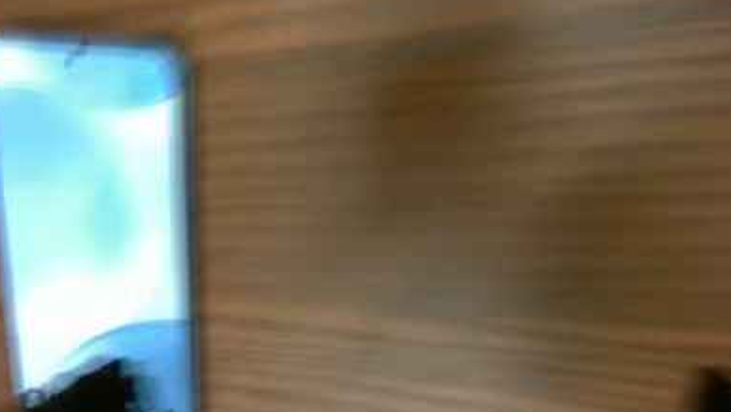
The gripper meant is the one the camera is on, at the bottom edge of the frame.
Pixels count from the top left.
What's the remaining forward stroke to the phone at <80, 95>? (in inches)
~5 inches

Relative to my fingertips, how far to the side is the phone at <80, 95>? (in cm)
Left: 12 centimetres

